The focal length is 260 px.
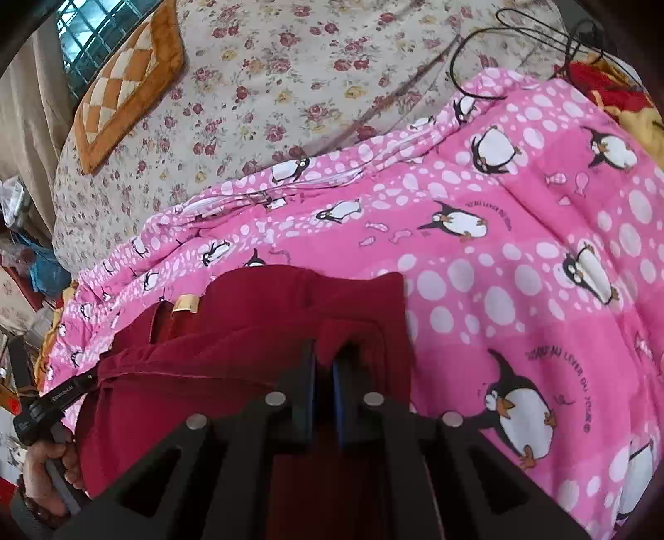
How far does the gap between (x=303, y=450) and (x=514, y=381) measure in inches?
3.63

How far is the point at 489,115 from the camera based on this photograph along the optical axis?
0.176 meters

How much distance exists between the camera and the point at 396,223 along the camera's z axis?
0.635 ft

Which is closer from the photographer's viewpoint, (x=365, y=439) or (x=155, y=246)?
(x=365, y=439)

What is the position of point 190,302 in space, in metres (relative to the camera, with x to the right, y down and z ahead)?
(-0.130, 0.019, 0.231)

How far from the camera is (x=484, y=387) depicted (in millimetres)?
87

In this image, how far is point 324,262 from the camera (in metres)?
0.199

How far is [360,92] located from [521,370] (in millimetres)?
323

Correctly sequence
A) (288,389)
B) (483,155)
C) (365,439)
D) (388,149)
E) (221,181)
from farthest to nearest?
(221,181) → (388,149) → (483,155) → (288,389) → (365,439)

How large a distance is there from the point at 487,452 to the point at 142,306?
450 mm

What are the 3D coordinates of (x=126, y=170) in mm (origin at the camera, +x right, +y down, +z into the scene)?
(-408, -238, 377)

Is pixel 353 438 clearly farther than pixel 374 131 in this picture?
No

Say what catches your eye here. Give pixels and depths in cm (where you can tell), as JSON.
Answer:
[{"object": "floral sheet", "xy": [290, 83], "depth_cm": 26.9}, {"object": "black cable", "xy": [512, 28]}, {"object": "orange checked cushion", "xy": [124, 91]}, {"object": "blanket", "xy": [518, 249], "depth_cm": 12.2}]

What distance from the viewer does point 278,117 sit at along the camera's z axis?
285 millimetres

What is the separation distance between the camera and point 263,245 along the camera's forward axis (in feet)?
0.845

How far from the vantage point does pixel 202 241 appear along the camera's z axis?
1.140ft

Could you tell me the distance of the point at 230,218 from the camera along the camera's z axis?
1.085 feet

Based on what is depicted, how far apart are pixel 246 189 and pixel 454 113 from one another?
0.903ft
